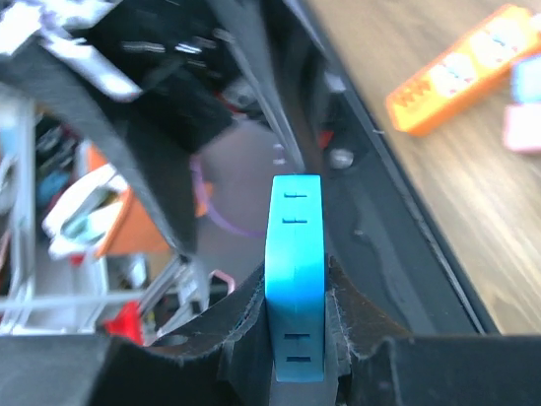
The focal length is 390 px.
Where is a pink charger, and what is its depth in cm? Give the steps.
Location: (534, 127)
Opposite edges: (536, 103), (536, 153)
Apparent span = 153 - 103 = 50 px
True span ≈ 4.4 cm
Depth = focal length × true span / apparent span = 390 × 4.4 / 50 = 34.3 cm
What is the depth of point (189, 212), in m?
0.210
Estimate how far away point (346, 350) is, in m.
0.065
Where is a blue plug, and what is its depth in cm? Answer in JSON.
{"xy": [296, 250], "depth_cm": 11.1}
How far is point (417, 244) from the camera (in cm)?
45.4
